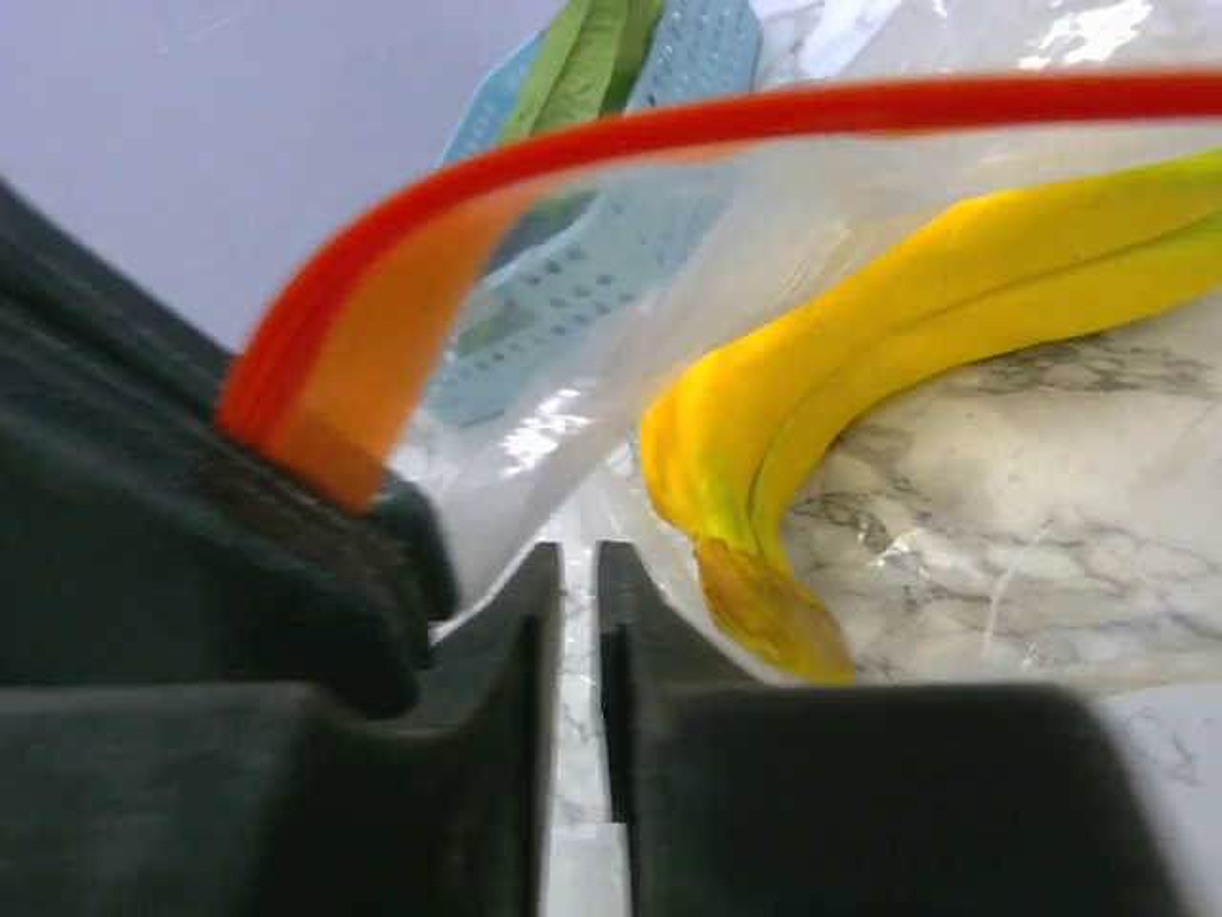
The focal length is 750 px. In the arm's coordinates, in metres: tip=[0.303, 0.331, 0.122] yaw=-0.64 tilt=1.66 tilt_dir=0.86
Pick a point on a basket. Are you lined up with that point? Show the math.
Basket: at (579, 258)
Where the gripper would land if lowered straight down: (838, 739)
Error right in the image ≈ -0.028 m
Error up in the image ≈ 0.187 m
Image right, in the arm's axes = (cos(yaw), sin(yaw)) = (cos(-0.64), sin(-0.64)) = (0.802, -0.597)
Image up, in the arm's axes = (-sin(yaw), cos(yaw)) = (0.597, 0.802)
Move = error right · image right + error up · image up = -0.028 · (0.802, -0.597) + 0.187 · (0.597, 0.802) = (0.089, 0.167) m
Target = tip + move = (0.303, 0.331) + (0.089, 0.167) = (0.392, 0.498) m
Distance to move = √(0.089² + 0.167²) = 0.189 m
Lined up (within 0.02 m)? 0.189 ≥ 0.02, so no
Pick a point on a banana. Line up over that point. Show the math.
Banana: at (1066, 258)
Where the gripper would land if lowered straight down: (838, 739)
Error right in the image ≈ 0.109 m
Error up in the image ≈ 0.073 m
Image right, in the arm's axes = (cos(yaw), sin(yaw)) = (cos(-0.64), sin(-0.64)) = (0.802, -0.597)
Image up, in the arm's axes = (-sin(yaw), cos(yaw)) = (0.597, 0.802)
Move = error right · image right + error up · image up = 0.109 · (0.802, -0.597) + 0.073 · (0.597, 0.802) = (0.131, -0.007) m
Target = tip + move = (0.303, 0.331) + (0.131, -0.007) = (0.434, 0.324) m
Distance to move = √(0.131² + (-0.007)²) = 0.131 m
Already lined up (within 0.02 m)? 0.131 ≥ 0.02, so no
